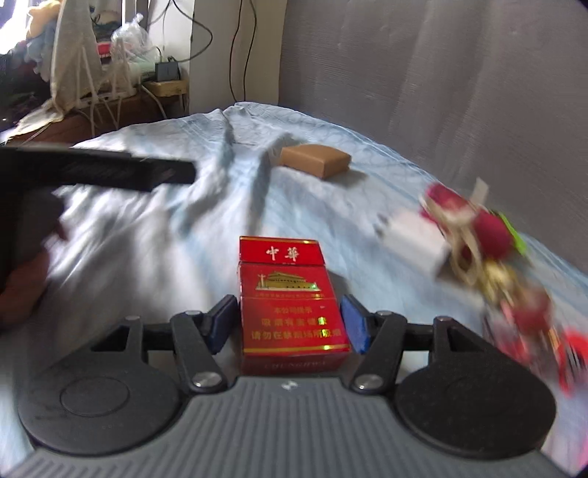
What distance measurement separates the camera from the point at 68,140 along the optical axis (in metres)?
0.466

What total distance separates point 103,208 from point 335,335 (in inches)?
9.64

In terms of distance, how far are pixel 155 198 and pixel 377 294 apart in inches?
8.60

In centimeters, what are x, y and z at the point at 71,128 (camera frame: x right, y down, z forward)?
(-51.7, -26.1, 45.9)

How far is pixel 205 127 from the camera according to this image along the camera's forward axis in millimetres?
424

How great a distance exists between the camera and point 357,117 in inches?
17.77

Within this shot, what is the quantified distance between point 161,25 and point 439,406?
2.715 ft

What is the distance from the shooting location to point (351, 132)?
44.3cm

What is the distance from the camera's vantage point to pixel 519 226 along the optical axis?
30.3 cm

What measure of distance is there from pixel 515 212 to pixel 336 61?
400mm

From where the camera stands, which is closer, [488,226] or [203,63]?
[488,226]

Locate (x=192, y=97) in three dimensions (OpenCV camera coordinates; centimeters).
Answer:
(-23.8, -35.0, 58.5)

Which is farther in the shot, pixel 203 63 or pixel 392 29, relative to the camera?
pixel 203 63

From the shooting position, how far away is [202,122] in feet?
1.451

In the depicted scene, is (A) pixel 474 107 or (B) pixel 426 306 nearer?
(B) pixel 426 306

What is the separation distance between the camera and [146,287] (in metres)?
0.168

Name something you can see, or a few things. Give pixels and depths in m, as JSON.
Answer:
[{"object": "red cigarette pack", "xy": [292, 313], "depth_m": 0.122}, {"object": "white charger", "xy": [415, 239], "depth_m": 0.206}]

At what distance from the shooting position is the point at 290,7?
1.366 ft
